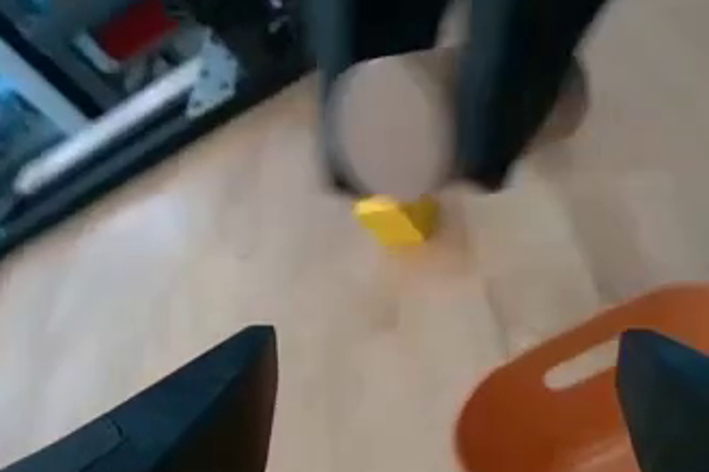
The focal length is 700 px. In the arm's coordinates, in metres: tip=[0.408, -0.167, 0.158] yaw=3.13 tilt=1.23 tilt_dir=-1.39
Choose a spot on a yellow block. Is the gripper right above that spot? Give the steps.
Yellow block: at (401, 223)
Spot straight below the gripper: below the image
Gap right in the image ≈ -0.081 m
Gap up in the image ≈ 0.221 m
Image right, in the arm's axes = (cos(yaw), sin(yaw)) = (cos(3.13), sin(3.13)) = (-1.000, 0.012)
Image up, in the arm's axes = (-sin(yaw), cos(yaw)) = (-0.012, -1.000)
Move = gap right × image right + gap up × image up = -0.081 × (-1.000, 0.012) + 0.221 × (-0.012, -1.000) = (0.078, -0.222) m
Target = tip + move = (0.408, -0.167) + (0.078, -0.222) = (0.486, -0.389) m
Distance to move = √(0.078² + (-0.222)²) = 0.235 m
Lined up (within 0.02 m)? 0.235 ≥ 0.02, so no
